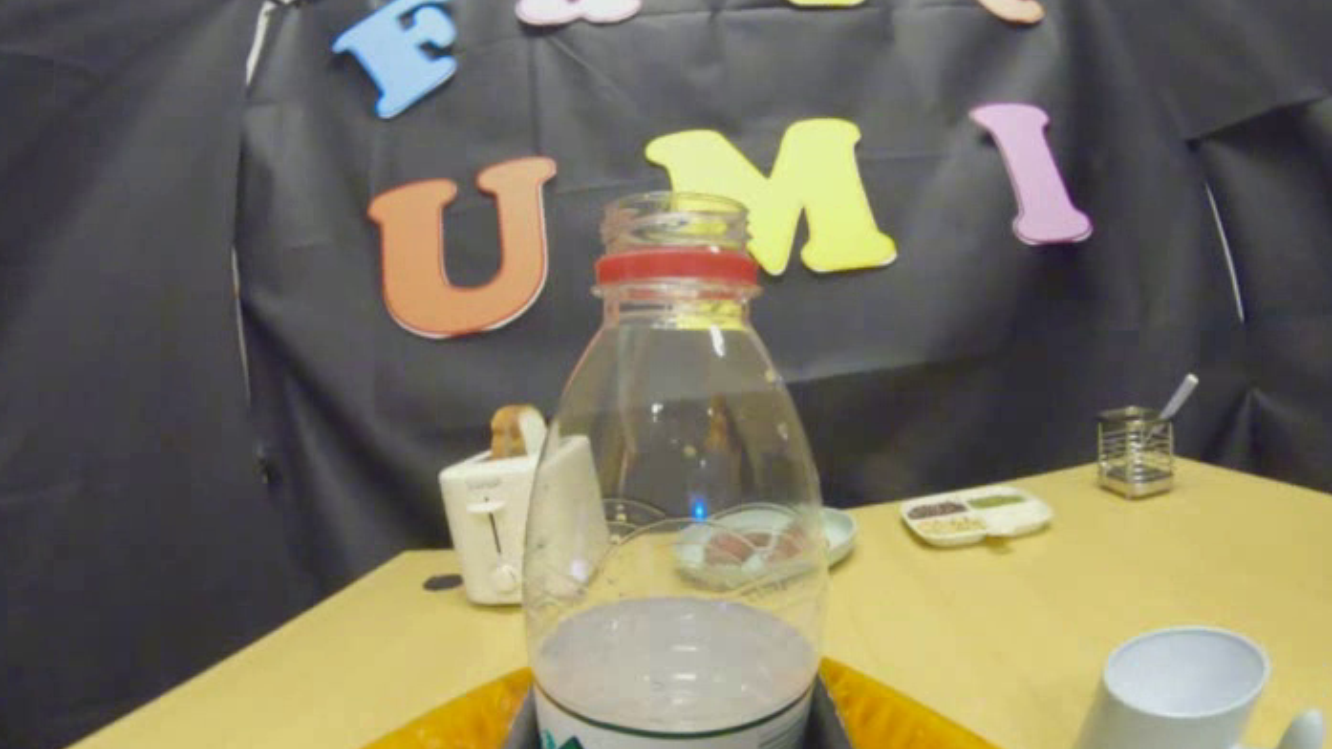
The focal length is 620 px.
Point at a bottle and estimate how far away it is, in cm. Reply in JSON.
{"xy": [671, 543], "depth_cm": 10.2}
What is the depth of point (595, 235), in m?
0.858
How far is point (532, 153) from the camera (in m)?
0.864
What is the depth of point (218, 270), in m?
0.788
